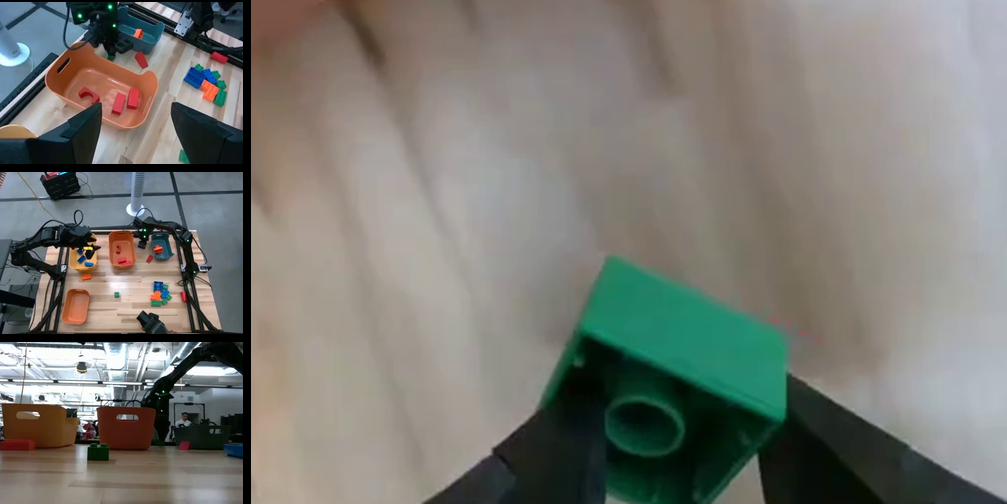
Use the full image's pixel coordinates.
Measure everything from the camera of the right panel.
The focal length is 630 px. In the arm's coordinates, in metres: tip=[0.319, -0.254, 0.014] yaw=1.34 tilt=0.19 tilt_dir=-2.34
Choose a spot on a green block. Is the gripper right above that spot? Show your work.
Green block: pixel (665, 414)
Where the gripper would land: (671, 404)
Gap right in the image ≈ 0.000 m
Gap up in the image ≈ 0.003 m
Image right, in the arm's axes = (cos(yaw), sin(yaw)) = (cos(1.34), sin(1.34)) = (0.229, 0.973)
Image up, in the arm's axes = (-sin(yaw), cos(yaw)) = (-0.973, 0.229)
Move = gap right · image right + gap up · image up = 0.000 · (0.229, 0.973) + 0.003 · (-0.973, 0.229) = (-0.003, 0.001) m
New position = tip + move = (0.319, -0.254) + (-0.003, 0.001) = (0.316, -0.253) m
Length of the move = √((-0.003)² + 0.001²) = 0.003 m
Lined up (within 0.02 m)? 0.003 < 0.02, so yes
